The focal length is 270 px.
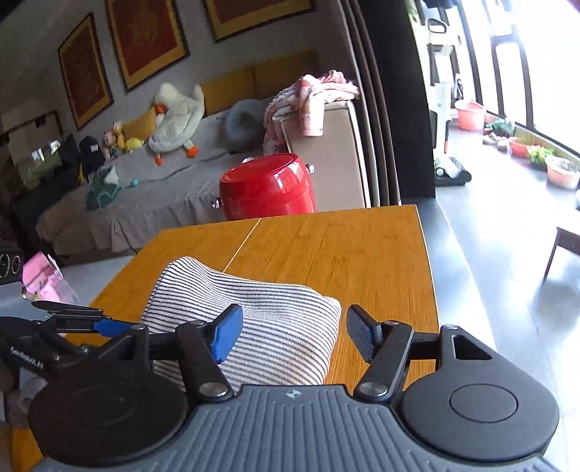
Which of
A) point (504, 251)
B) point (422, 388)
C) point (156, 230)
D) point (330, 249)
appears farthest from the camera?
point (156, 230)

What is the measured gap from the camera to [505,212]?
45.27 inches

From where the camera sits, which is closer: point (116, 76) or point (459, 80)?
point (116, 76)

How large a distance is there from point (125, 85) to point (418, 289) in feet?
8.160

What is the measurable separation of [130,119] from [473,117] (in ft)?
11.988

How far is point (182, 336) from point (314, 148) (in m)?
0.856

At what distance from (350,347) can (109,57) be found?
8.820 feet

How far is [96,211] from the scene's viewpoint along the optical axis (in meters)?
1.499

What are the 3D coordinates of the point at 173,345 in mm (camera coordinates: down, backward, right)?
(35, -85, -42)

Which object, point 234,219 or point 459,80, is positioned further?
point 459,80

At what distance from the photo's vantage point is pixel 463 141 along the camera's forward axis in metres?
2.228

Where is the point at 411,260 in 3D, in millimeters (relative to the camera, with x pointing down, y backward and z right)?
(17, -292, 137)

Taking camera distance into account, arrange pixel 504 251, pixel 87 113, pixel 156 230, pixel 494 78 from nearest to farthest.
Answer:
1. pixel 504 251
2. pixel 156 230
3. pixel 87 113
4. pixel 494 78

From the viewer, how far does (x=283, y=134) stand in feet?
2.961

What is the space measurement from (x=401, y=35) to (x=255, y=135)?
0.944 metres

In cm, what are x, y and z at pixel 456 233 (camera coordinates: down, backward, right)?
(-6.0, -113.1, 78.4)

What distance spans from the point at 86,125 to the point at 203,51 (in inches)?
60.53

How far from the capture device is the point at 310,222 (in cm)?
42.7

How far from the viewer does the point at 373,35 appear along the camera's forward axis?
86.9cm

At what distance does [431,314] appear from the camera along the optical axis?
0.223m

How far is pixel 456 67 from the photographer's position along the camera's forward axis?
2.595 meters

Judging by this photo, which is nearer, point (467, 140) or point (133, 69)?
point (133, 69)

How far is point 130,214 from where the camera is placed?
4.106 ft
